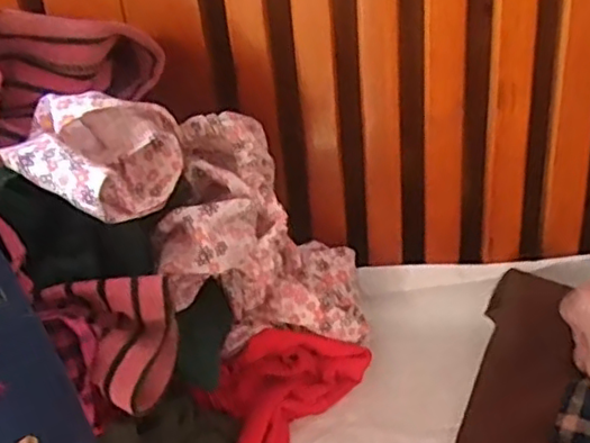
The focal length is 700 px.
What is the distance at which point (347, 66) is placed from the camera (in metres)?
0.492

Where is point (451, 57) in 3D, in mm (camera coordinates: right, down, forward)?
(107, -112, 479)

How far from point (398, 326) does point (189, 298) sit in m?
0.202

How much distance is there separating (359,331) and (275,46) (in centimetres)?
20.8

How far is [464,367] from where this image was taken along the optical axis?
0.511 meters

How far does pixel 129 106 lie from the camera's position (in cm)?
38.6

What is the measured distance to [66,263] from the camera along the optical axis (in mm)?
371

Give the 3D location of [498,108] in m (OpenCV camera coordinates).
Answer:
(0.143, -0.080, 0.492)

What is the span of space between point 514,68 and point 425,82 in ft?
0.199

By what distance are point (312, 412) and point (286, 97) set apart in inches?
8.79

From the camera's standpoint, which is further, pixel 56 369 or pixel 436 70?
pixel 436 70

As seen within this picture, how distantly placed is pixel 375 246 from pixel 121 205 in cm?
24.5

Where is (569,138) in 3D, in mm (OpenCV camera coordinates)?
(196, -59, 498)

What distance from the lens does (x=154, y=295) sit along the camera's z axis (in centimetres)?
35.4

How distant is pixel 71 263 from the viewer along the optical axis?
37.2cm

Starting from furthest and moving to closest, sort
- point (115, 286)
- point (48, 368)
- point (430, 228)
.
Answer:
point (430, 228) → point (115, 286) → point (48, 368)

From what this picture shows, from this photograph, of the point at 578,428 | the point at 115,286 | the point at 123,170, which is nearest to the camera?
the point at 115,286

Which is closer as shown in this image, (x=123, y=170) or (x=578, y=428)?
(x=123, y=170)

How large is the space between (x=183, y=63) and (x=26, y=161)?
0.172 meters

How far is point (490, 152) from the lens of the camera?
50.8cm

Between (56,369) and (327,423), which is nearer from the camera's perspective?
(56,369)

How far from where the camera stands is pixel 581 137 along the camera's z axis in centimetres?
49.6

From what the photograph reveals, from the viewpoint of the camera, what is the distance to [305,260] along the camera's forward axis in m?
0.526
